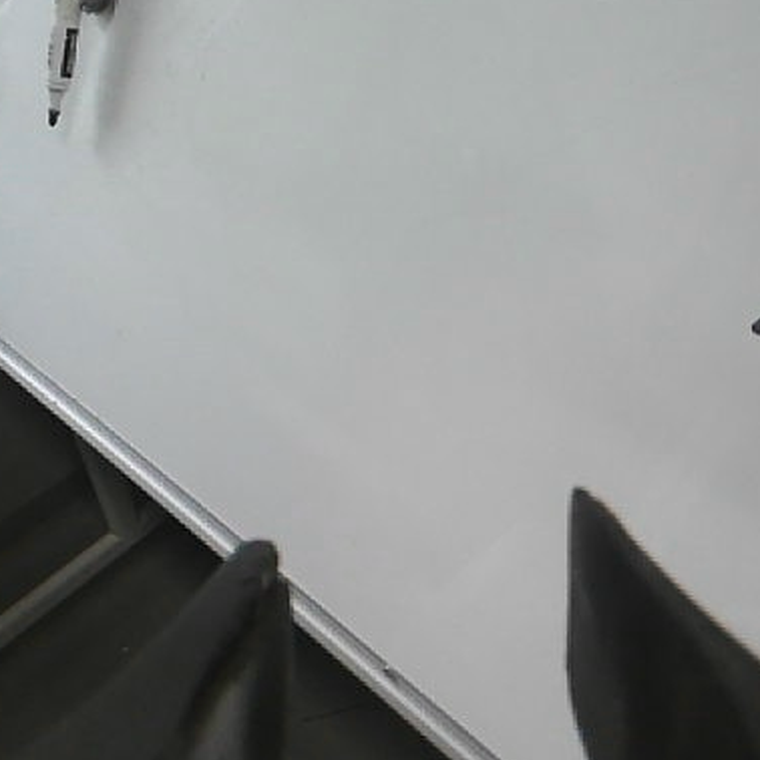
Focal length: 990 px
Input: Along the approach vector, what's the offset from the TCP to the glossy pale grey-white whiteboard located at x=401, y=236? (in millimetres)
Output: About 350 mm along the axis.
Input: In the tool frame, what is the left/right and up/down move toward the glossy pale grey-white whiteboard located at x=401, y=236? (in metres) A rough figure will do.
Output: It's 0.01 m left and 0.05 m down.
